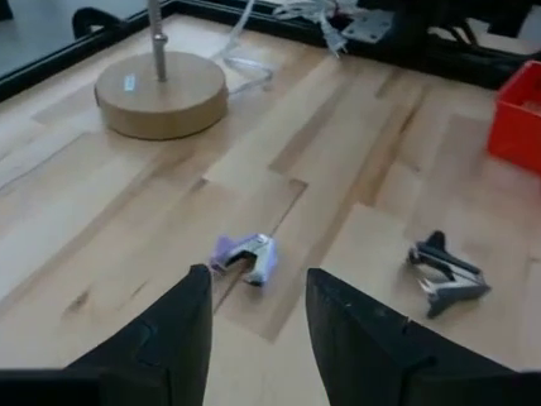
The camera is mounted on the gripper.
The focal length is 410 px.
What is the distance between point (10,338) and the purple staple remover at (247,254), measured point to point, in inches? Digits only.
6.7
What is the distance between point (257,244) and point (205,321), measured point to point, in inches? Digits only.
8.6
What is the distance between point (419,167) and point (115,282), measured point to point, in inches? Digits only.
11.9
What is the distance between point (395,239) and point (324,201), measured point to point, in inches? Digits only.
2.6
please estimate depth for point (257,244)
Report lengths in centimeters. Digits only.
30.6
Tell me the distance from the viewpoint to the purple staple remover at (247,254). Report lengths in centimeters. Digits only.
30.2
